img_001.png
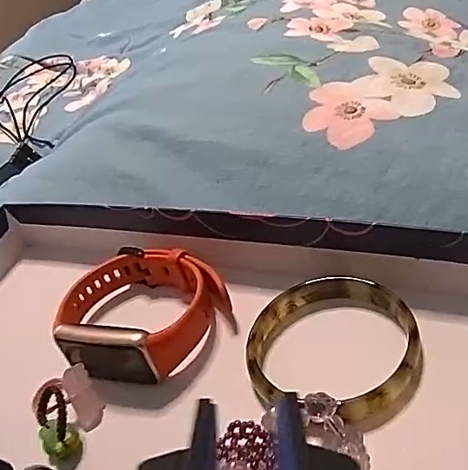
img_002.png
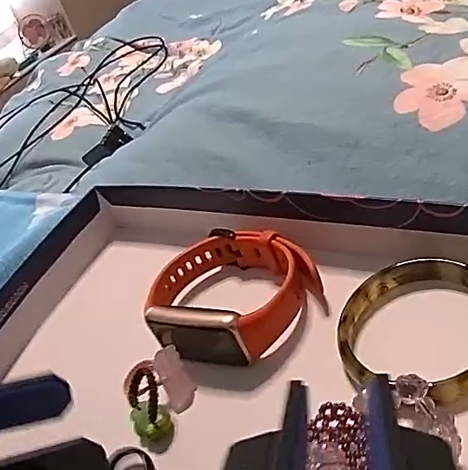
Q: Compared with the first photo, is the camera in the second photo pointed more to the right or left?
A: left
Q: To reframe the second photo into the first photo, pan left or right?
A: right
